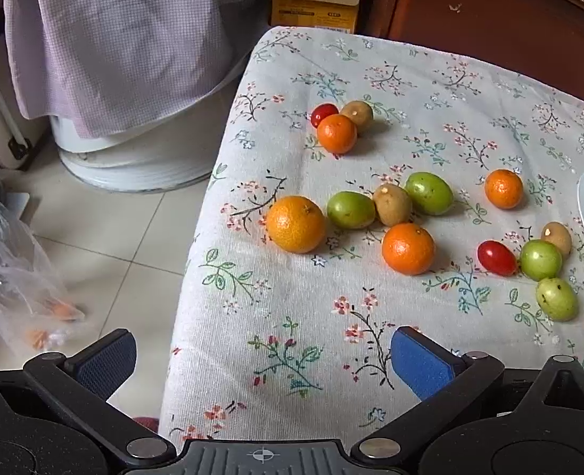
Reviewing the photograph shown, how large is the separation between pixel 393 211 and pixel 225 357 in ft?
0.443

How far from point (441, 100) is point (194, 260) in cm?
29.2

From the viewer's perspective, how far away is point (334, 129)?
28.2cm

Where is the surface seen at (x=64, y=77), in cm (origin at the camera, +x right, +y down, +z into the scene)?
(-29.9, -21.4, 43.5)

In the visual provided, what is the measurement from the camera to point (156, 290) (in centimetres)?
56.6

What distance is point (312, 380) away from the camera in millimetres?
196

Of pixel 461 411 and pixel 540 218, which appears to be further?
pixel 540 218

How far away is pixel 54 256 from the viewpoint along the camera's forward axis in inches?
22.41

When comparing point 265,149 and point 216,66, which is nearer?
point 265,149

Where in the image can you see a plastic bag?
(8, 262)

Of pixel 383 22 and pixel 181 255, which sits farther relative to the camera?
pixel 181 255

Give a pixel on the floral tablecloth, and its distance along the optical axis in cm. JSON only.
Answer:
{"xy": [290, 321], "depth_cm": 21.3}

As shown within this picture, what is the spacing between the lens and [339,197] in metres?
0.247

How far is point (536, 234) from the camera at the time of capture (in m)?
0.281

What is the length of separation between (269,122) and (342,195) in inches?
3.91

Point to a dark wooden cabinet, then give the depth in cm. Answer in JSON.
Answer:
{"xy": [502, 7], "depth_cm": 34.7}

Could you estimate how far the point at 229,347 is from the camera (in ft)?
0.646

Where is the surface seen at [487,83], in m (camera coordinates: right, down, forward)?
(0.227, -0.174, 0.392)

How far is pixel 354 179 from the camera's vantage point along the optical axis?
0.937ft

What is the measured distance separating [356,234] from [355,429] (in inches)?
4.87
